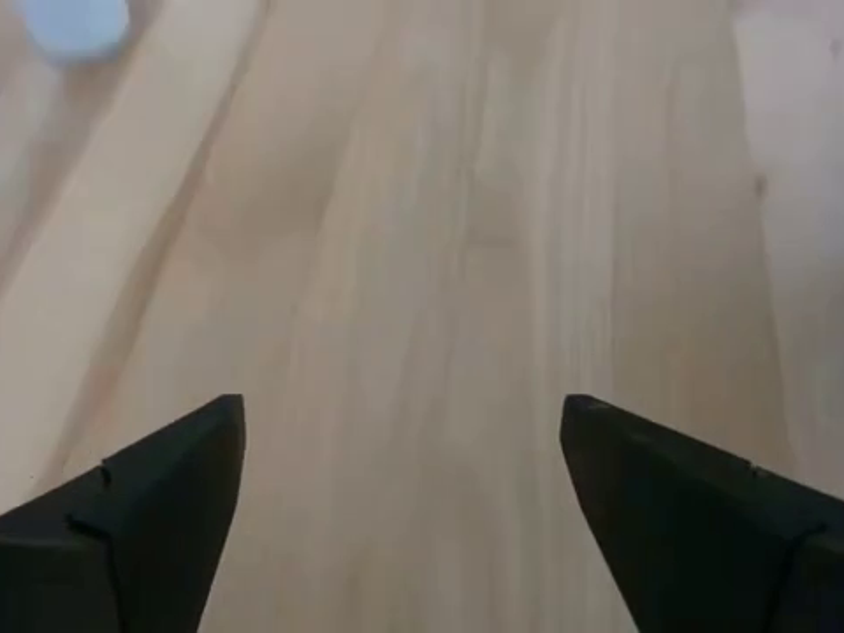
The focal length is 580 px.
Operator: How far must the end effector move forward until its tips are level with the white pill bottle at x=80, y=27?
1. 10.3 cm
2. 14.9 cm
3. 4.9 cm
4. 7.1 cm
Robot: 2.
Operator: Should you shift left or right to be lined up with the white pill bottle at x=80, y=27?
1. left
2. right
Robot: 1.
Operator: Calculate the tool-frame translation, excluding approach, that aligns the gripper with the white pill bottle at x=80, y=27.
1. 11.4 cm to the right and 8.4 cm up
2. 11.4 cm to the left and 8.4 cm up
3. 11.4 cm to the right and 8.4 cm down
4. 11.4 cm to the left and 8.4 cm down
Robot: 2.
